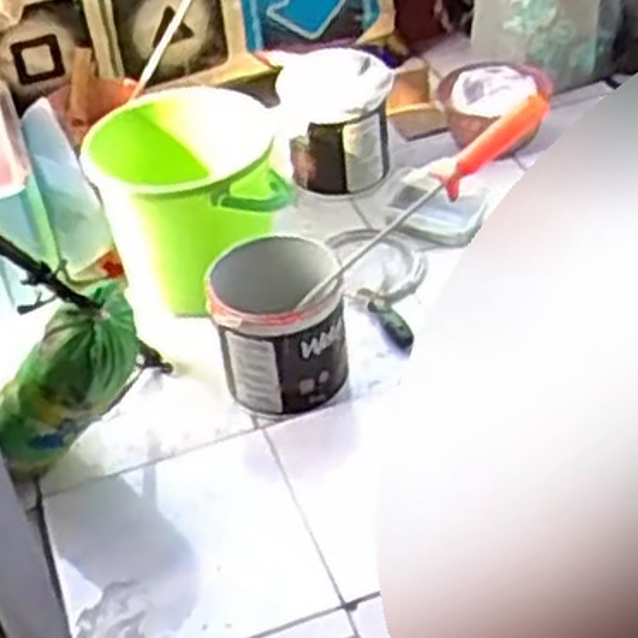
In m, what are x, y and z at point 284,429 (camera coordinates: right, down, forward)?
(-0.044, 0.139, 1.426)

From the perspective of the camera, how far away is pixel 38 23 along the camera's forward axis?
5.650 feet

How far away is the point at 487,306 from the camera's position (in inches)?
67.55

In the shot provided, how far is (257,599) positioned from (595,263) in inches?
30.33

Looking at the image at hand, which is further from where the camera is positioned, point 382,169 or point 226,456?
point 382,169

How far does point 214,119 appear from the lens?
1643 mm

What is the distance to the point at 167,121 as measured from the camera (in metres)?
1.63

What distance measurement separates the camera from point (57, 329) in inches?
47.19

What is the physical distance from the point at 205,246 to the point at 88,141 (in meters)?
0.23

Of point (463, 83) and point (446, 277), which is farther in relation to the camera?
point (463, 83)

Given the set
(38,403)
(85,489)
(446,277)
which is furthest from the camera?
(446,277)

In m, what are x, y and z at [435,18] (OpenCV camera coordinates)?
(0.214, -0.551, 2.070)

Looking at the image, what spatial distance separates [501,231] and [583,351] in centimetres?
21.9

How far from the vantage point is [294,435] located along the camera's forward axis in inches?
56.19

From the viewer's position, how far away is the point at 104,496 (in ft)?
4.57

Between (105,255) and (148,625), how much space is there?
24.96 inches

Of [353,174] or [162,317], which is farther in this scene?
[353,174]

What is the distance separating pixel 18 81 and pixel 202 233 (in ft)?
1.61

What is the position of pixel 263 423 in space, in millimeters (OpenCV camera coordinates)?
(-70, 134, 1434)

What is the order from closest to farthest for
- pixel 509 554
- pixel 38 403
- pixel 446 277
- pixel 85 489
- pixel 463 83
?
1. pixel 38 403
2. pixel 85 489
3. pixel 509 554
4. pixel 446 277
5. pixel 463 83

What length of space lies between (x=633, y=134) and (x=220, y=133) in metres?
0.62

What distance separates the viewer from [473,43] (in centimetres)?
210.2

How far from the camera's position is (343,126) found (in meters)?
1.75
